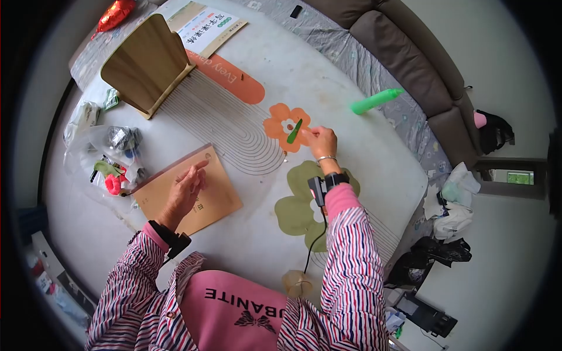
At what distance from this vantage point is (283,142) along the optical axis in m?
0.476

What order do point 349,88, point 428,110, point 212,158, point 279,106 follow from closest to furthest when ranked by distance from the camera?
point 212,158, point 279,106, point 349,88, point 428,110

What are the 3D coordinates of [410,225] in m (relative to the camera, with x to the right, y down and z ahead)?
(0.910, 0.374, 1.083)

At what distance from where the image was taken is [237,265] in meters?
0.456

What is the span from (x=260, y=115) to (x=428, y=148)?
1378 millimetres

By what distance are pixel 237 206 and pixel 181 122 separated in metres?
0.273

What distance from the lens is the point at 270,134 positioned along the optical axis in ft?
1.528

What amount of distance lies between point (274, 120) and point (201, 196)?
277mm

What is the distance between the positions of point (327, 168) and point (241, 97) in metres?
0.293

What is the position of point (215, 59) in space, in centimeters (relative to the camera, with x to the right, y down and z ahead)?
(-21.2, -33.7, 41.0)

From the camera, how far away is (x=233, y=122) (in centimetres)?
43.8

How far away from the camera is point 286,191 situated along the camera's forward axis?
1.590 ft

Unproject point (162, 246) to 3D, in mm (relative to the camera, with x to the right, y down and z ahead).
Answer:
(-262, 148, 286)

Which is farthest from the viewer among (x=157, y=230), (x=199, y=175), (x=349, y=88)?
(x=349, y=88)

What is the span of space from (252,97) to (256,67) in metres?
0.101

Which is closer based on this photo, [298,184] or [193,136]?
[193,136]

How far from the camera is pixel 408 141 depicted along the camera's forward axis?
102.5 cm

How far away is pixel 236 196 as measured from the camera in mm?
455

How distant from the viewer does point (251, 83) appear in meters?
0.444

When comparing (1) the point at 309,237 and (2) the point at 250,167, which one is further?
(1) the point at 309,237

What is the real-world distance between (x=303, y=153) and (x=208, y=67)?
0.372 m

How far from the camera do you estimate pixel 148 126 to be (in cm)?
37.0

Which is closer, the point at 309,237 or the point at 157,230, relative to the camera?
the point at 157,230
